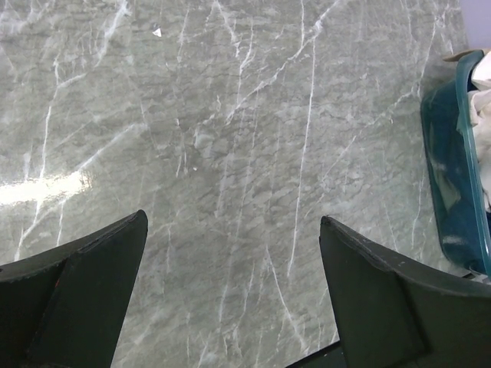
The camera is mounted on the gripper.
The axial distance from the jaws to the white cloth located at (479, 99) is 28 cm.
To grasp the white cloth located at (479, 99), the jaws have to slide right.
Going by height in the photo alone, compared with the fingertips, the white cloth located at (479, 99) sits higher.
